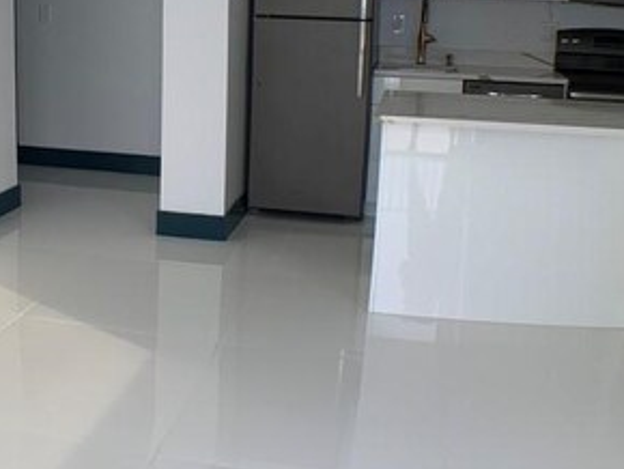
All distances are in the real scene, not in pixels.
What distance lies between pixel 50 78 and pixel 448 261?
12.0ft

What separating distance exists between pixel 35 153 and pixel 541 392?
4439 mm

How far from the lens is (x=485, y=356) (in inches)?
151

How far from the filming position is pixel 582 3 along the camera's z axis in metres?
5.75

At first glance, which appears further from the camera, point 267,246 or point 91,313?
point 267,246

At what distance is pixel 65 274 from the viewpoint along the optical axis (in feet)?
14.6

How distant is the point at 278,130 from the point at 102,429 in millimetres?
2780

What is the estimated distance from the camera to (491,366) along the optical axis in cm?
375

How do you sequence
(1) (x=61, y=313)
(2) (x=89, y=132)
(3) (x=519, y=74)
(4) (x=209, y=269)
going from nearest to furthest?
1. (1) (x=61, y=313)
2. (4) (x=209, y=269)
3. (3) (x=519, y=74)
4. (2) (x=89, y=132)

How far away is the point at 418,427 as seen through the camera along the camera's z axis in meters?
3.23

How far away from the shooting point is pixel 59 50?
6464mm

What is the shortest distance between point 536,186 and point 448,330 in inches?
28.2

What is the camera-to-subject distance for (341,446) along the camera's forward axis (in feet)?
10.0

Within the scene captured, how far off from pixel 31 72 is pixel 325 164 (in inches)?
99.5

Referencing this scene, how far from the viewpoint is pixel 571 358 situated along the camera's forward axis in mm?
3882

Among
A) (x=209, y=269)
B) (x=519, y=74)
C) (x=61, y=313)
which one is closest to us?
(x=61, y=313)

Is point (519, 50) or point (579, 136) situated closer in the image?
point (579, 136)

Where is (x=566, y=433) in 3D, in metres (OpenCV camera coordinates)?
(0.81, 0.64, 3.27)

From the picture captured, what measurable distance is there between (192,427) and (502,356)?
1381mm

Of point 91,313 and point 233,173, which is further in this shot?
point 233,173

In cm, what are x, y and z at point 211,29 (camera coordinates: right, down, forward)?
(-53, -109, 479)

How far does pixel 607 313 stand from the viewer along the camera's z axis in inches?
166

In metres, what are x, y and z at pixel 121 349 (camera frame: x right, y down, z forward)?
(-0.76, 0.46, 3.63)
